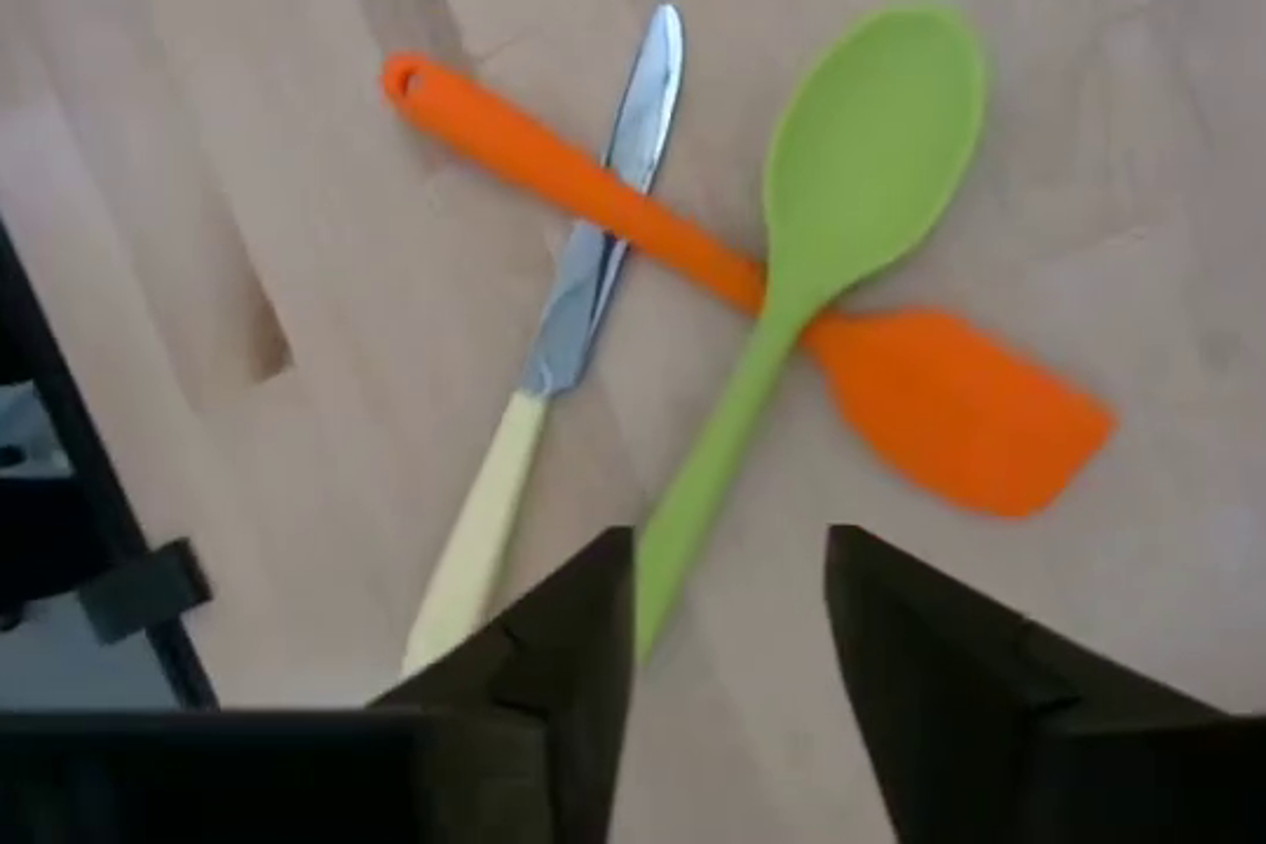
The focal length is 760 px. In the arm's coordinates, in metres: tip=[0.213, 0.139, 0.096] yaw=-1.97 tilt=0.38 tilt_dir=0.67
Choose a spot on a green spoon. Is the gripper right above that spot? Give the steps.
Green spoon: pixel (873, 144)
Spot straight below the gripper: (822, 430)
Error right in the image: about 0.011 m
Error up in the image: about 0.072 m
Image right, in the arm's axes = (cos(yaw), sin(yaw)) = (cos(-1.97), sin(-1.97)) = (-0.389, -0.921)
Image up, in the arm's axes = (-sin(yaw), cos(yaw)) = (0.921, -0.389)
Move = error right * image right + error up * image up = 0.011 * (-0.389, -0.921) + 0.072 * (0.921, -0.389) = (0.062, -0.038) m
Target = tip + move = (0.213, 0.139) + (0.062, -0.038) = (0.275, 0.101) m
Distance to move = sqrt(0.062^2 + (-0.038)^2) = 0.073 m
Lined up (within 0.02 m)? 0.073 >= 0.02, so no
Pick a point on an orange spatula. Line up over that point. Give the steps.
Orange spatula: pixel (962, 411)
Spot straight below the gripper: (822, 430)
Error right in the image: about 0.035 m
Error up in the image: about 0.007 m
Image right, in the arm's axes = (cos(yaw), sin(yaw)) = (cos(-1.97), sin(-1.97)) = (-0.389, -0.921)
Image up, in the arm's axes = (-sin(yaw), cos(yaw)) = (0.921, -0.389)
Move = error right * image right + error up * image up = 0.035 * (-0.389, -0.921) + 0.007 * (0.921, -0.389) = (-0.007, -0.035) m
Target = tip + move = (0.213, 0.139) + (-0.007, -0.035) = (0.206, 0.104) m
Distance to move = sqrt((-0.007)^2 + (-0.035)^2) = 0.036 m
Lined up before the move (within 0.02 m)? 0.036 >= 0.02, so no
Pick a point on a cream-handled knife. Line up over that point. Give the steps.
Cream-handled knife: pixel (455, 599)
Spot straight below the gripper: (822, 430)
Error right in the image: about -0.110 m
Error up in the image: about -0.058 m
Image right, in the arm's axes = (cos(yaw), sin(yaw)) = (cos(-1.97), sin(-1.97)) = (-0.389, -0.921)
Image up, in the arm's axes = (-sin(yaw), cos(yaw)) = (0.921, -0.389)
Move = error right * image right + error up * image up = -0.110 * (-0.389, -0.921) + (-0.058) * (0.921, -0.389) = (-0.011, 0.124) m
Target = tip + move = (0.213, 0.139) + (-0.011, 0.124) = (0.202, 0.263) m
Distance to move = sqrt((-0.011)^2 + 0.124^2) = 0.124 m
Lined up before the move (within 0.02 m)? 0.124 >= 0.02, so no
